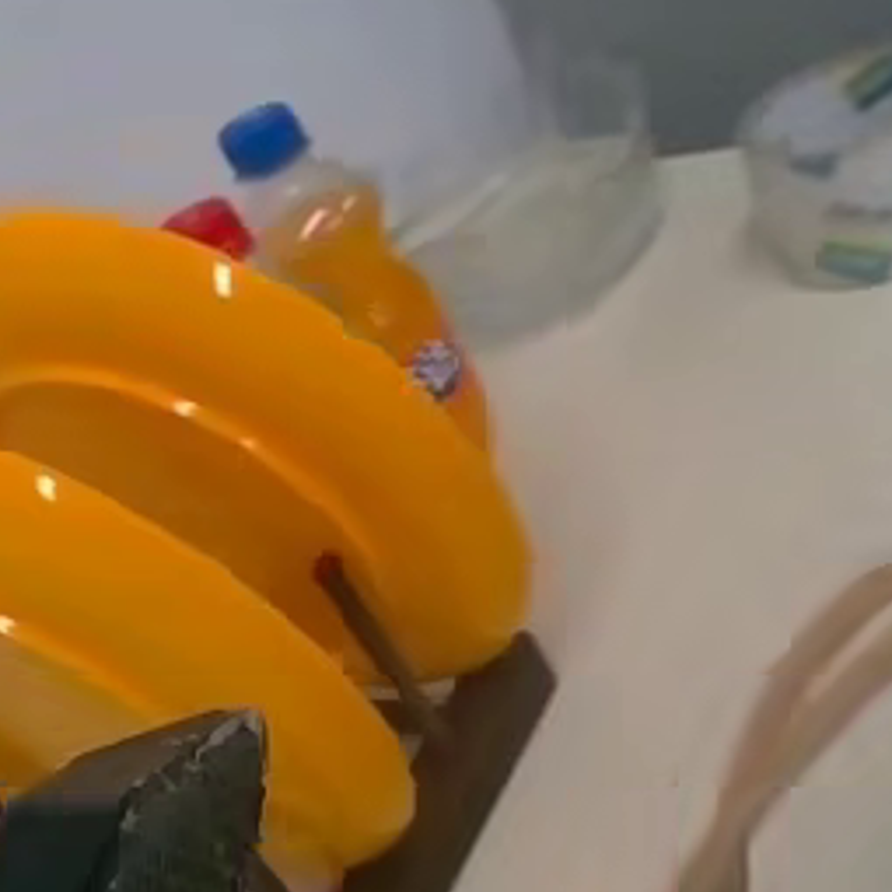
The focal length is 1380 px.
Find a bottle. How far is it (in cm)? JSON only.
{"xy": [313, 215], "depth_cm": 47.4}
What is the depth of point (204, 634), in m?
0.281
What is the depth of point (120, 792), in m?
0.080
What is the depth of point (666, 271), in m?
0.622
